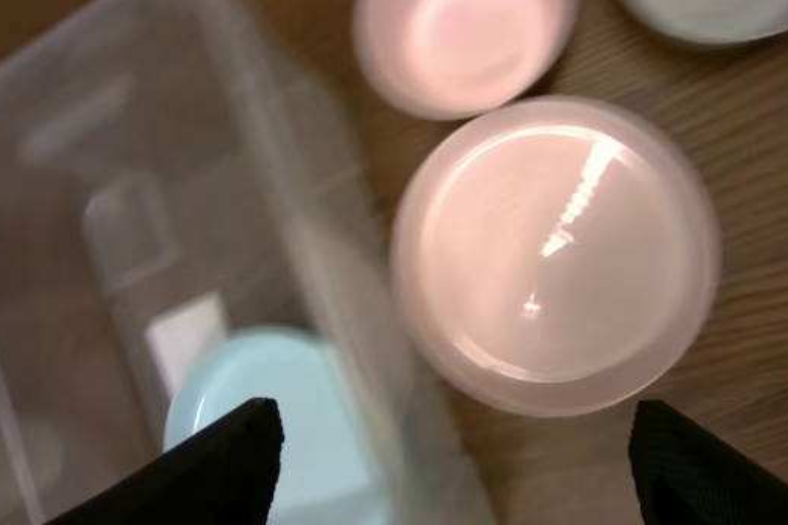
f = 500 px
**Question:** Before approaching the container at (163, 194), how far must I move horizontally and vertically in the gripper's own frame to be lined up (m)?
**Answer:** 0.226 to the left, 0.053 down

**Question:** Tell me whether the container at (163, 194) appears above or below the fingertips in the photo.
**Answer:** above

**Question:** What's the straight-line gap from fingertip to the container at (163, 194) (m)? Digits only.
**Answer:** 0.379

